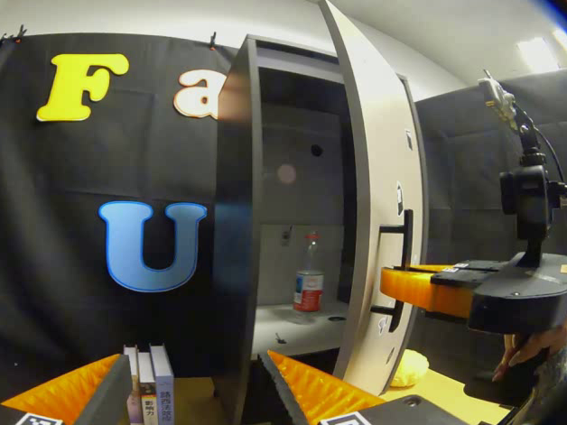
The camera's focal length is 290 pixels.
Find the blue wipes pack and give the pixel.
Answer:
can't see any blue wipes pack
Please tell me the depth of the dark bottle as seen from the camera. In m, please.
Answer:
not visible
